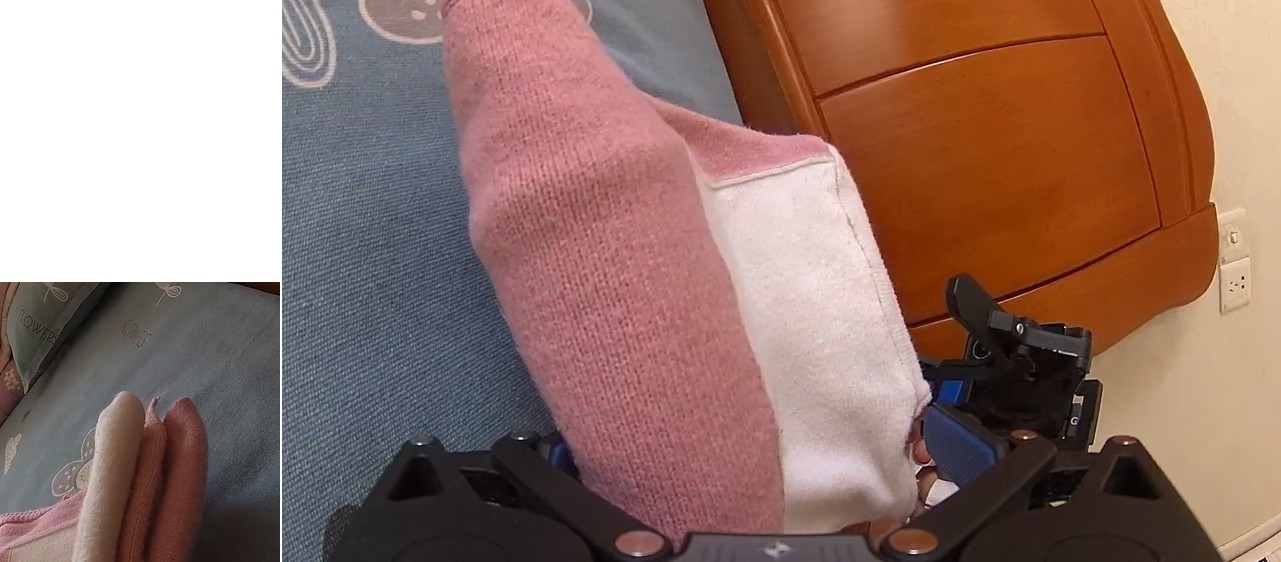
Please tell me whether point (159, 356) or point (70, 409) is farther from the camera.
I'd go with point (70, 409).

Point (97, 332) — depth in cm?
Approximately 65.2cm.

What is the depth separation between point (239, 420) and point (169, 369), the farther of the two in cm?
Roughly 12.2cm.

